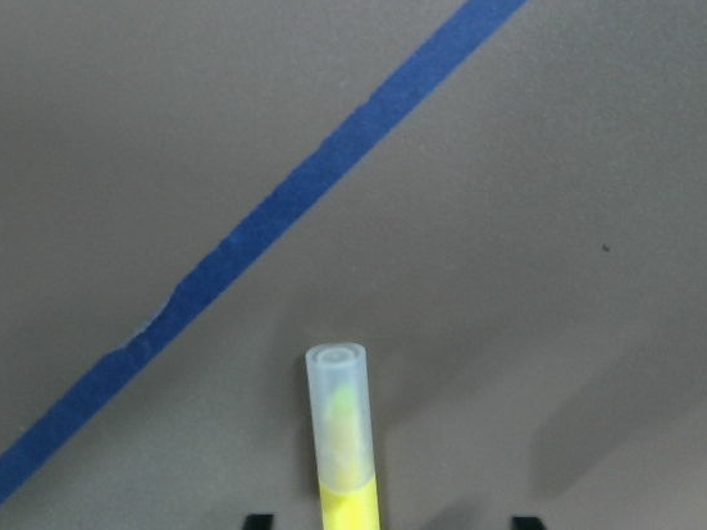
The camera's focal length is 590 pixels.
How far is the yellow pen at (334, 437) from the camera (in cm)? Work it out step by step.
Real size ≈ 1.5 cm
Opposite edges: (313, 439), (370, 435)
Apparent size = √((370 − 313)² + (439 − 435)²) = 57 px
Depth = focal length × real size / apparent size = 590 × 1.5 / 57 = 15.5 cm
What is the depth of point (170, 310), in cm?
16.1
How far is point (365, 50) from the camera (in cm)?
14.8
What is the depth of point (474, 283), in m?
0.158
